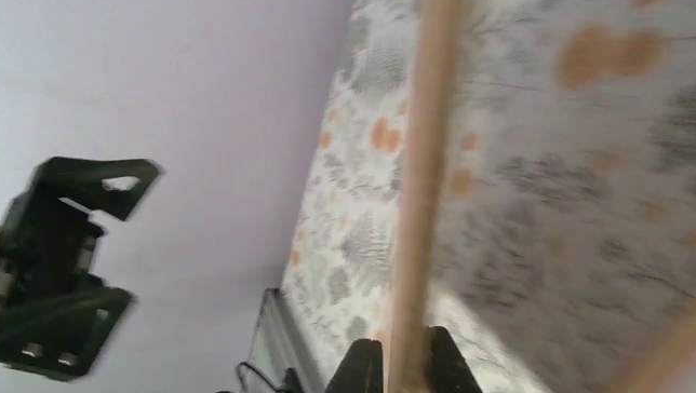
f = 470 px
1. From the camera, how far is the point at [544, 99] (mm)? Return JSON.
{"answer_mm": 337}
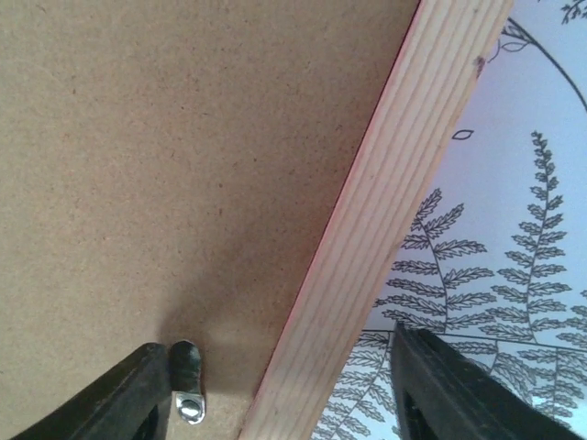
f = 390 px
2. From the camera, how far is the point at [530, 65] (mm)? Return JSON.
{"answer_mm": 86}
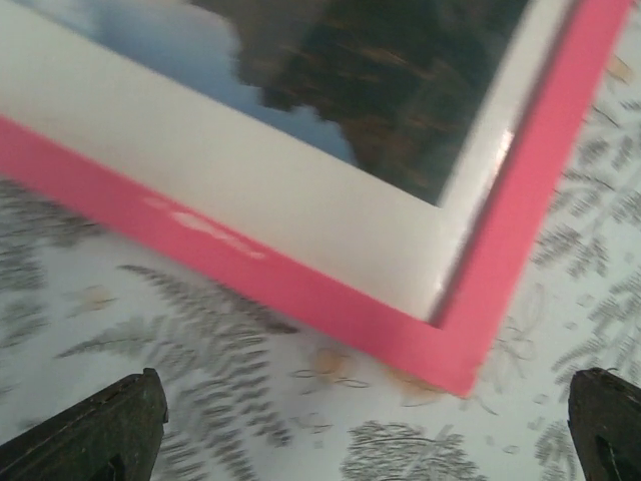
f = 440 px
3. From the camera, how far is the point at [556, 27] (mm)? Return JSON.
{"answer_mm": 190}
